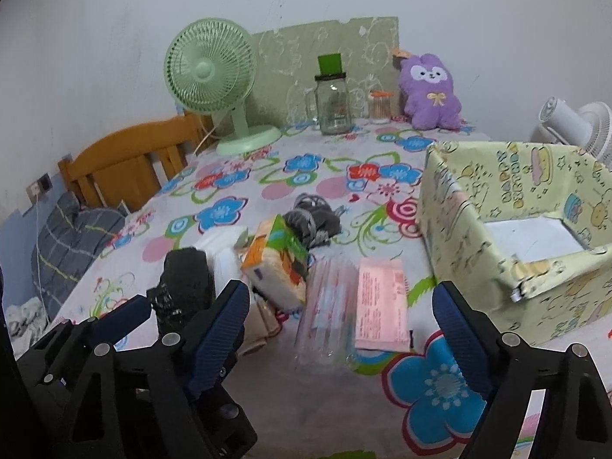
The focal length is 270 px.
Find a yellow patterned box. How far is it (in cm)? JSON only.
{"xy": [468, 227], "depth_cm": 13.2}
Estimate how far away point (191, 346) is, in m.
0.066
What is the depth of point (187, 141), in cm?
74.0
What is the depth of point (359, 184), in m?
0.385
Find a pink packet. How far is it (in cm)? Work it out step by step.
Position in the image: (381, 305)
Edge pixels: (356, 304), (407, 306)
Size in the image = sqrt((407 - 356)**2 + (306 - 304)**2) = 51 px
True size ~ 3.9 cm
Distance = focal length * true size / size in the image = 270 * 3.9 / 51 = 20.6 cm
